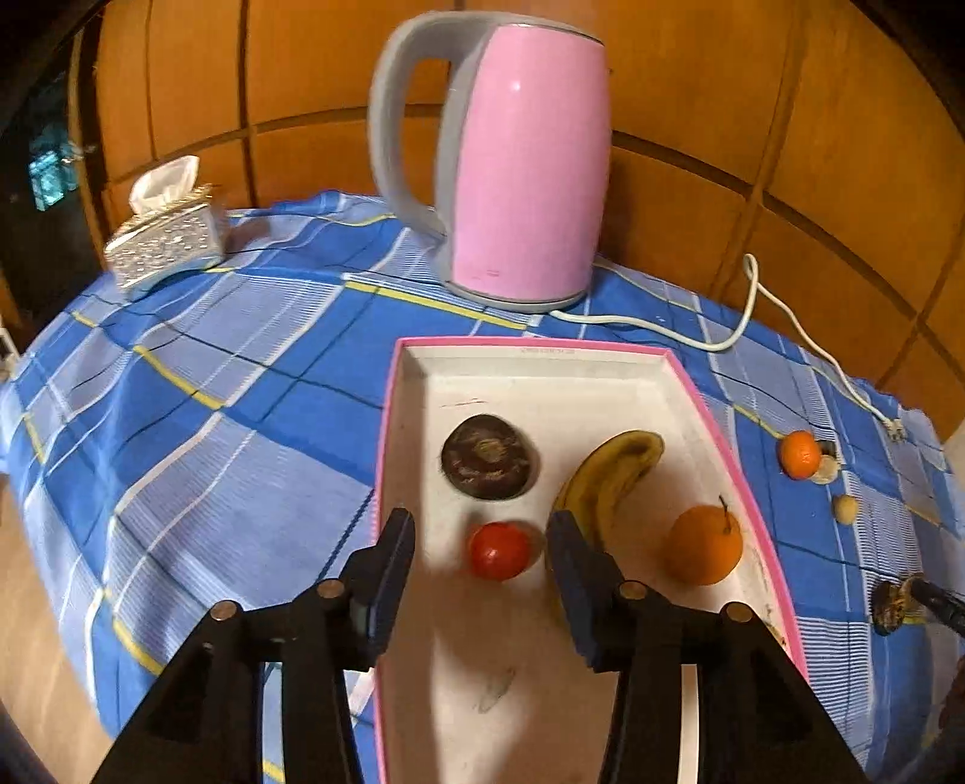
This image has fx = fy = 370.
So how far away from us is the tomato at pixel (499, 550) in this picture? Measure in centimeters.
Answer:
Roughly 14.2 centimetres
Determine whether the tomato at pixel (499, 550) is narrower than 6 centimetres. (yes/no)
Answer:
Yes
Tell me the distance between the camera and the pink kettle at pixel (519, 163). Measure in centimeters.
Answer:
Roughly 20.4 centimetres
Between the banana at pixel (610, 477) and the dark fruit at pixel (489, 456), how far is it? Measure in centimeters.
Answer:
Roughly 5.8 centimetres
